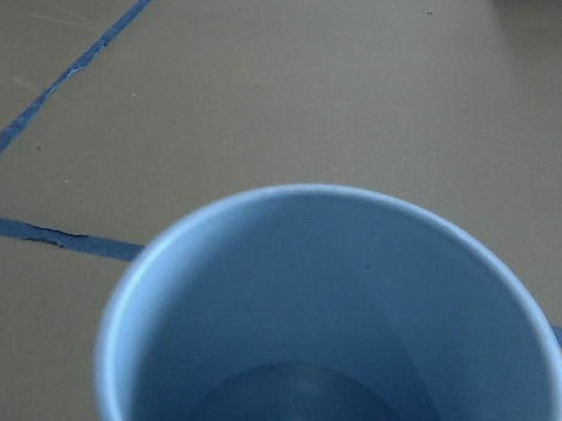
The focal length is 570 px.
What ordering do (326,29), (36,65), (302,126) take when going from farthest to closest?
1. (326,29)
2. (36,65)
3. (302,126)

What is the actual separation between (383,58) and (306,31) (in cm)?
6.5

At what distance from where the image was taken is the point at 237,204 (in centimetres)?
12.6

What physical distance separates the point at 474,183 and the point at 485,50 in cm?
16.9

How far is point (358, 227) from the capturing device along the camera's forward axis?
13.6 cm

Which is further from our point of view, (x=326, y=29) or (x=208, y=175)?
(x=326, y=29)

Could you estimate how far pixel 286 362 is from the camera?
0.179 meters

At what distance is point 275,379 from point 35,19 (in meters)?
0.348

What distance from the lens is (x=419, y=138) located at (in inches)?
13.16

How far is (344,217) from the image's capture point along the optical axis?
13.5cm

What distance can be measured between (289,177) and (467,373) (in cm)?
17.7

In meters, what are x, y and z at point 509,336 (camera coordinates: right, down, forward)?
(0.046, 0.025, 0.117)

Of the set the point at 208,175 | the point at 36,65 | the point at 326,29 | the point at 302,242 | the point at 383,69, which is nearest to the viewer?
the point at 302,242

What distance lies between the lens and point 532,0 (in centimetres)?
51.0

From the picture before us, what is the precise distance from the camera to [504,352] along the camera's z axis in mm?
119

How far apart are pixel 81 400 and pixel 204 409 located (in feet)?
0.164

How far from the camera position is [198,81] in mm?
364

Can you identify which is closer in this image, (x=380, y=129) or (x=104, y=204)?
(x=104, y=204)

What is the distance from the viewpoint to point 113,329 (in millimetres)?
101

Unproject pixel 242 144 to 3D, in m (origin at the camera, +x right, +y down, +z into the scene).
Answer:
(-0.022, -0.037, 0.317)

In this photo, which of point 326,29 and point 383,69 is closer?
point 383,69

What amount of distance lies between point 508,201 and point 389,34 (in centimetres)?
19.4

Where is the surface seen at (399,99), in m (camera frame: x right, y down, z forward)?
(0.076, -0.071, 0.365)
